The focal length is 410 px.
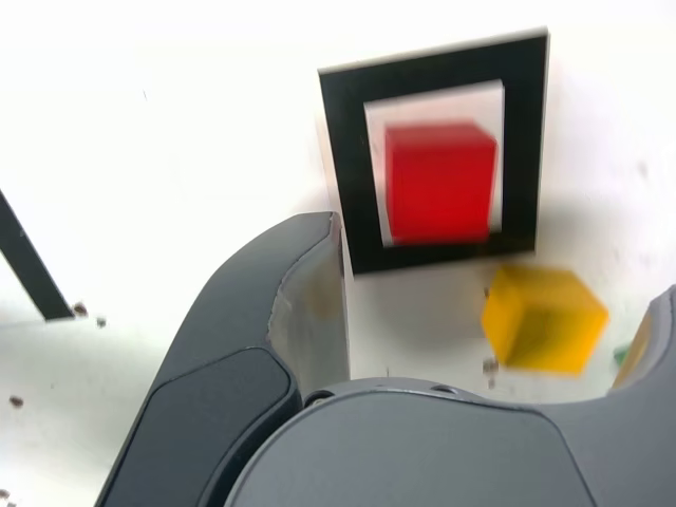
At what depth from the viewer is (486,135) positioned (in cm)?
16.4

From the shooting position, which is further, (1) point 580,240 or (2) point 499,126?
(1) point 580,240

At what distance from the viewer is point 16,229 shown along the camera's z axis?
0.716ft

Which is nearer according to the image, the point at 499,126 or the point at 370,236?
the point at 499,126

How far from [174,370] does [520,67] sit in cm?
18.0

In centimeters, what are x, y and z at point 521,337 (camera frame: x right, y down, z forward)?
(9.1, 4.0, 19.9)

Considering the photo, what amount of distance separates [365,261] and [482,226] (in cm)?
7.2

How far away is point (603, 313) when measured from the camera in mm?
190

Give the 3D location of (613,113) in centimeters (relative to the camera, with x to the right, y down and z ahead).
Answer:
(12.5, -6.3, 18.3)

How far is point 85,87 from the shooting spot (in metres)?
0.184

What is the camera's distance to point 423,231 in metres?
0.169

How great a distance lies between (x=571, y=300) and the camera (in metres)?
0.197

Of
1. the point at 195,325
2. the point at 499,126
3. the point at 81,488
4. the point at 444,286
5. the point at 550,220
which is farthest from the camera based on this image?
the point at 81,488

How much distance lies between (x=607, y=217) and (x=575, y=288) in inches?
1.58

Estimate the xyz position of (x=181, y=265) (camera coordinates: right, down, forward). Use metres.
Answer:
(-0.085, 0.006, 0.226)

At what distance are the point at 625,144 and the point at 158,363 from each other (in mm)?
284

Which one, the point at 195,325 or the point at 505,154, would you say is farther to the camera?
the point at 505,154

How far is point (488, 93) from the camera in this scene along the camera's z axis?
0.181 meters

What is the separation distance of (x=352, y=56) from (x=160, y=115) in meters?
0.091

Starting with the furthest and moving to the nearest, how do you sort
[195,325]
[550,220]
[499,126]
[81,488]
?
[81,488] → [550,220] → [499,126] → [195,325]

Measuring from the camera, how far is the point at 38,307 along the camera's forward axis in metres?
0.243

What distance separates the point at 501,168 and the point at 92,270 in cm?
22.4

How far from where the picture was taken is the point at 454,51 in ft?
0.568
